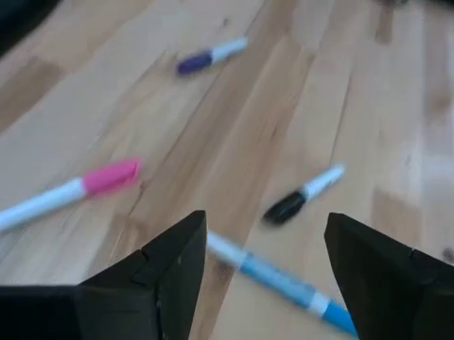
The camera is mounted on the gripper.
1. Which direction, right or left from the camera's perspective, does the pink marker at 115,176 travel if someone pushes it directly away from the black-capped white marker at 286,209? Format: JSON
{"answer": "left"}
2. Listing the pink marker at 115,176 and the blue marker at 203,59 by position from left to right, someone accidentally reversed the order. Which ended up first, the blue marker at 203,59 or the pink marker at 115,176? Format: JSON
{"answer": "the blue marker"}
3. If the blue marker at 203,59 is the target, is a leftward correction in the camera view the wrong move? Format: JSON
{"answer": "no"}
